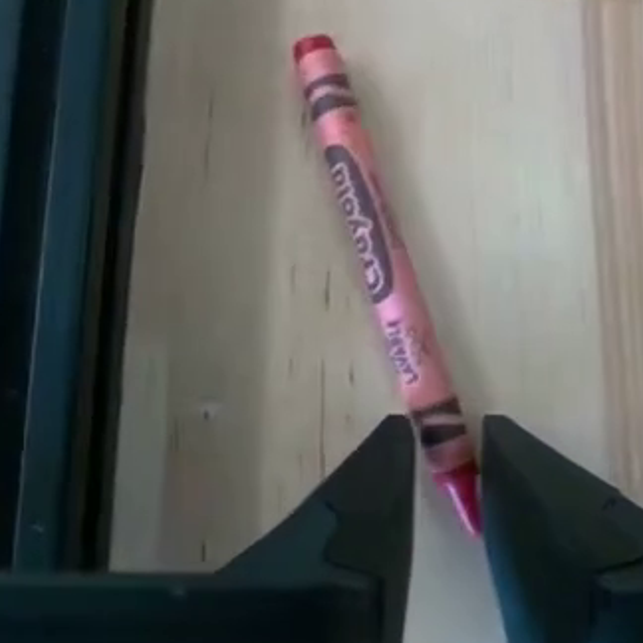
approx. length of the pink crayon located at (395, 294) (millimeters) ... 90
